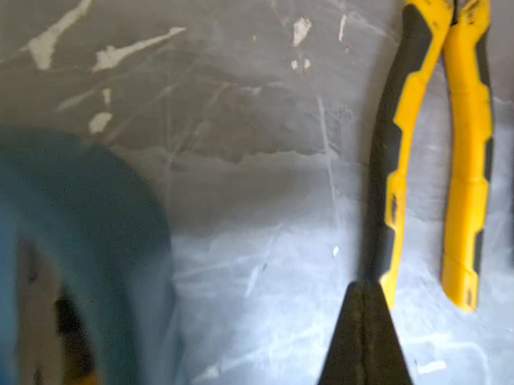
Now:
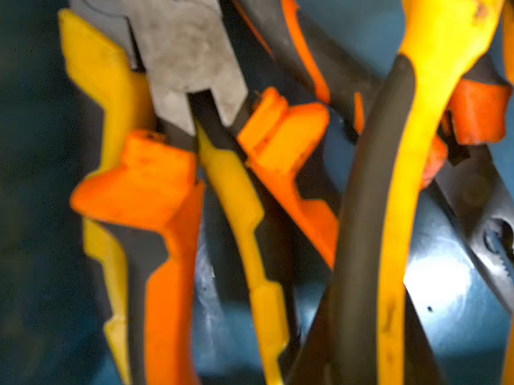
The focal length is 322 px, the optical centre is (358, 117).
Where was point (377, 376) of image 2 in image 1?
moved
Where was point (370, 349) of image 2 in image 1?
moved
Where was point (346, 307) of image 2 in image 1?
moved
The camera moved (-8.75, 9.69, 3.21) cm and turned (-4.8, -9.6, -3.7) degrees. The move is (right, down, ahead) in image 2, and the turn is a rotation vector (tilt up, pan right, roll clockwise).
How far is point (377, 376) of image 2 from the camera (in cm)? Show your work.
Same point in image 1: it moved, so can't triangulate
Depth: about 5.3 cm
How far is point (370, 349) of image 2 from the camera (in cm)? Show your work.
Same point in image 1: it moved, so can't triangulate
Depth: about 5.2 cm
